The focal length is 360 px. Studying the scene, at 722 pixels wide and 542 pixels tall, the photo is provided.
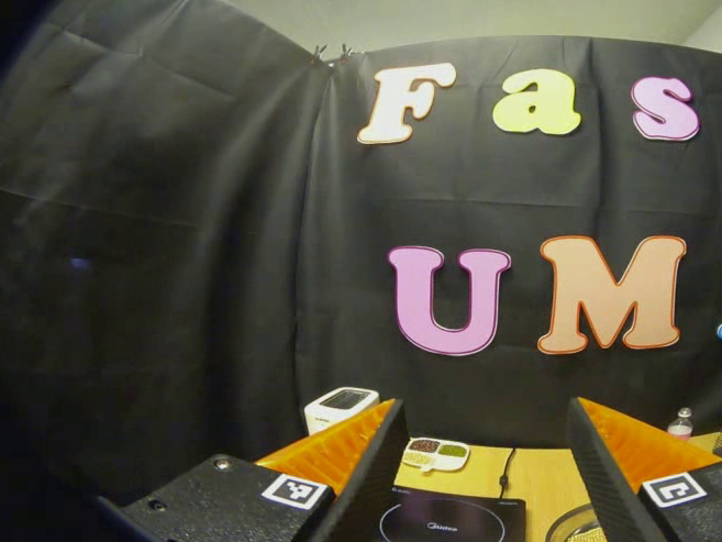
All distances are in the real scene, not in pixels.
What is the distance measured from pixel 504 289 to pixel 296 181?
0.689 m

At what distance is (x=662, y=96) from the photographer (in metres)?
0.551

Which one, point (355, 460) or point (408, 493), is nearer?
point (355, 460)

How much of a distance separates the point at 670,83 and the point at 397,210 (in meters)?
0.881

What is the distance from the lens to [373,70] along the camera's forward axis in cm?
101.6

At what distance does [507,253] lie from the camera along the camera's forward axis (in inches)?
29.64

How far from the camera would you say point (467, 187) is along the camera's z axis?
80.6cm

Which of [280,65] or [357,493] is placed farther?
[280,65]

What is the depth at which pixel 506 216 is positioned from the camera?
0.756m

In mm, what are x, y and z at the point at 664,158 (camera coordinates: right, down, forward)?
(703, -308, 563)

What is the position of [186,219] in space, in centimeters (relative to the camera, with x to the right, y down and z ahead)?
(-42.5, -12.0, 75.3)

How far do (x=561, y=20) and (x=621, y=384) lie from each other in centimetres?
226.4

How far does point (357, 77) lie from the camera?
1042mm

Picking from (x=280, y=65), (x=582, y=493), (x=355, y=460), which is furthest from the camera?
(x=280, y=65)

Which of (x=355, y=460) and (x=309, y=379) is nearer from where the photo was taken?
(x=355, y=460)

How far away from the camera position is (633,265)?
0.602m

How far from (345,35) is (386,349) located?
7.727 ft

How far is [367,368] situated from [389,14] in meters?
2.288

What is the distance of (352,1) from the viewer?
167.5 cm

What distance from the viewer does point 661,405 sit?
0.577 metres

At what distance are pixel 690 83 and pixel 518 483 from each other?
4.206 ft

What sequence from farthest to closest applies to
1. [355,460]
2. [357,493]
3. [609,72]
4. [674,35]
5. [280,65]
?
[674,35]
[280,65]
[609,72]
[355,460]
[357,493]

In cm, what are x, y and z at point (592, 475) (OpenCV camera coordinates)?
(7.5, 9.1, 8.9)
